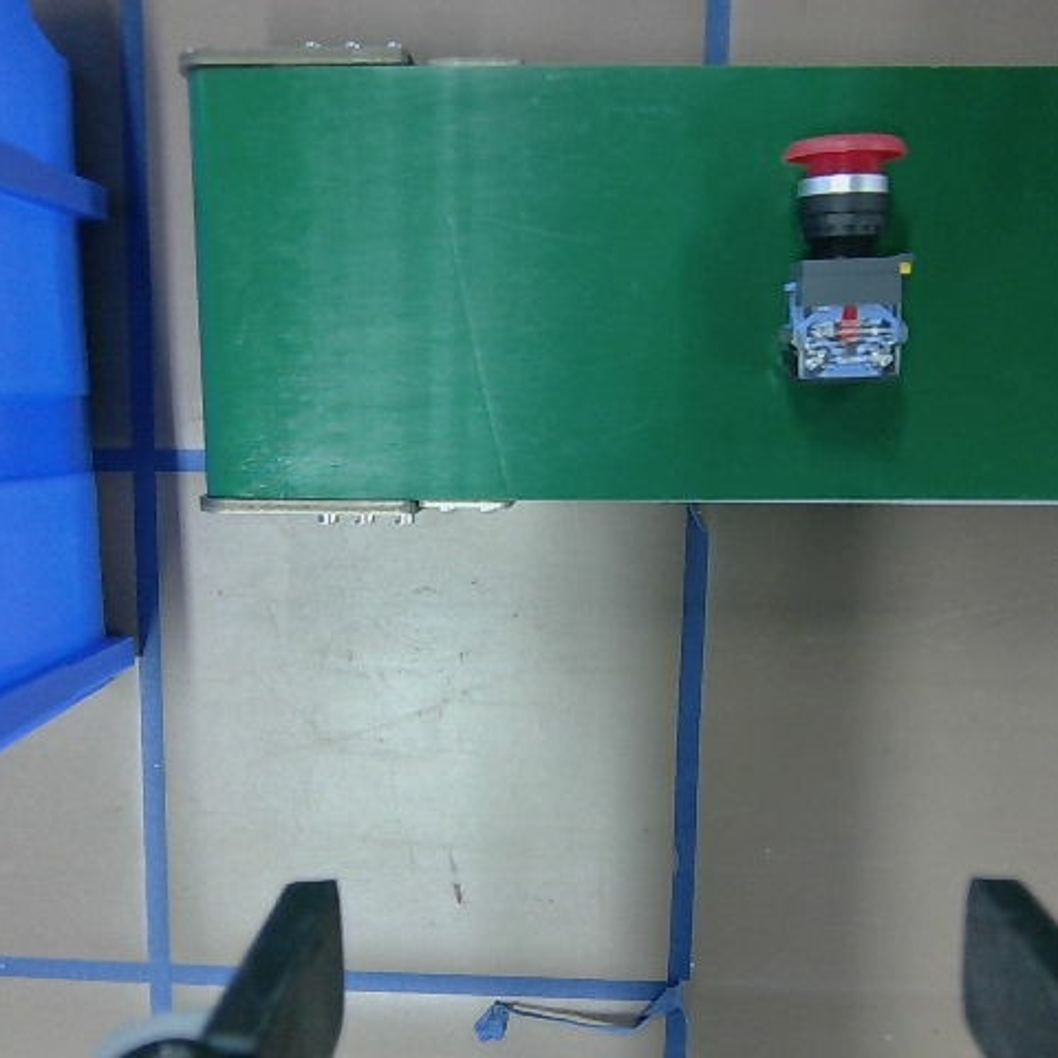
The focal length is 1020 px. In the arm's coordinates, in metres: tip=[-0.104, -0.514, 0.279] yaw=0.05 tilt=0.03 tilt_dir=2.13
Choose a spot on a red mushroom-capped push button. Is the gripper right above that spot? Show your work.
Red mushroom-capped push button: pixel (849, 153)
Where the gripper would land: (628, 609)
Error right in the picture ≈ 0.072 m
Error up in the picture ≈ 0.164 m
Picture right, in the arm's axes = (cos(yaw), sin(yaw)) = (cos(0.05), sin(0.05)) = (0.999, 0.050)
Picture up, in the arm's axes = (-sin(yaw), cos(yaw)) = (-0.050, 0.999)
Move = error right × picture right + error up × picture up = 0.072 × (0.999, 0.050) + 0.164 × (-0.050, 0.999) = (0.064, 0.167) m
Target = tip + move = (-0.104, -0.514) + (0.064, 0.167) = (-0.040, -0.347) m
Distance to move = √(0.064² + 0.167²) = 0.179 m
Lined up (within 0.02 m)? 0.179 ≥ 0.02, so no
